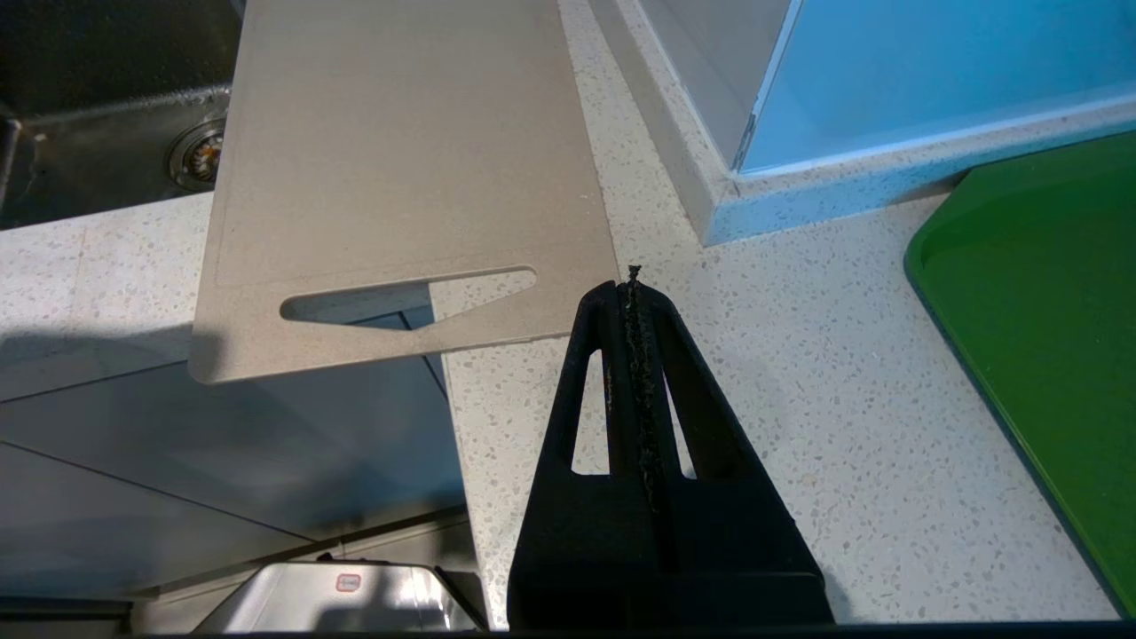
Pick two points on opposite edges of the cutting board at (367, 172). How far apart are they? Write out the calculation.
True size ~ 24.3 cm
Opposite edges: (216, 193), (589, 143)
Apparent size = sqrt((589 - 216)**2 + (193 - 143)**2) = 376 px
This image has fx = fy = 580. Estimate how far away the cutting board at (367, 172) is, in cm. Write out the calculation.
Distance from the camera = focal length * true size / apparent size = 580 * 24.3 / 376 = 37.5 cm
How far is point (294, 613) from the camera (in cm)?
77.9
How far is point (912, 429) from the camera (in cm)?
29.2
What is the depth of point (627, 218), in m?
0.35
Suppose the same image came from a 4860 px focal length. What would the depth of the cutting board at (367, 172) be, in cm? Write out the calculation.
Distance from the camera = focal length * true size / apparent size = 4860 * 24.3 / 376 = 314.1 cm
